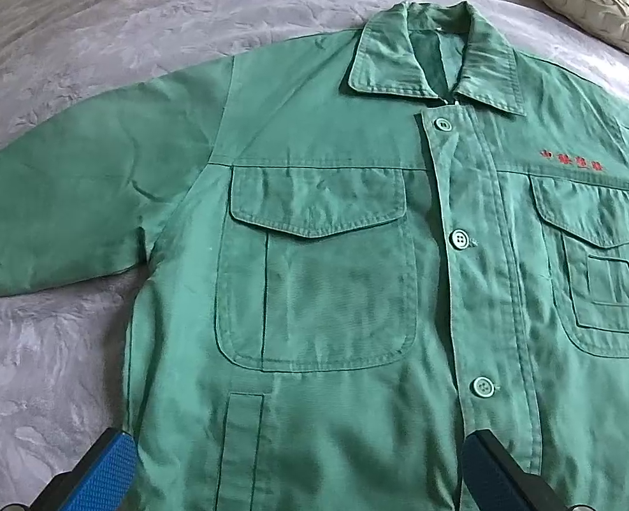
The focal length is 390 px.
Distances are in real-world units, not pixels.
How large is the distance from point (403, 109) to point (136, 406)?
12.17 inches

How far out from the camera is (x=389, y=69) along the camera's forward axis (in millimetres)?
337

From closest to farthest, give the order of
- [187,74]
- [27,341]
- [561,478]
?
1. [561,478]
2. [27,341]
3. [187,74]

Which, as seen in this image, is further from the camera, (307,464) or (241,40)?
(241,40)

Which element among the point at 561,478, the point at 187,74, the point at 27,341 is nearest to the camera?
the point at 561,478

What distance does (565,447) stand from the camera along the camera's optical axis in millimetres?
190

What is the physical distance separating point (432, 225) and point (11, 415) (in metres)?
0.347

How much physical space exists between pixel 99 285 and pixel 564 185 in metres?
0.388

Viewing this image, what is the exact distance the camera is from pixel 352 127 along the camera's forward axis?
1.034ft

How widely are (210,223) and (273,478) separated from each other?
17.7 centimetres

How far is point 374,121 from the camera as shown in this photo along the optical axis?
31.8 cm

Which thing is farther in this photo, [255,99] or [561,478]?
[255,99]

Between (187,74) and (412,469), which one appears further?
(187,74)

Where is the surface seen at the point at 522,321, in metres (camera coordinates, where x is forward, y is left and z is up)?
(0.238, -0.142, -0.040)

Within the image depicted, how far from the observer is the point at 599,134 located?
31.3 centimetres

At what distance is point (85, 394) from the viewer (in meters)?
0.228

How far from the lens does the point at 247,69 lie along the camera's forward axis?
1.146ft

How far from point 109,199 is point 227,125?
0.115 metres

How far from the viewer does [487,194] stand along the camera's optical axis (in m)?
0.284

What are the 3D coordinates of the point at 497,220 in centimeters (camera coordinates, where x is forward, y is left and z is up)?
(27.3, -13.7, 3.0)

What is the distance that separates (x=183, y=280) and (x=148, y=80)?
23.9 cm

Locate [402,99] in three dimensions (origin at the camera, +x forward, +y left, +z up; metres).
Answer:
(0.330, -0.079, 0.142)

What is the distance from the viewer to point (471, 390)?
217mm
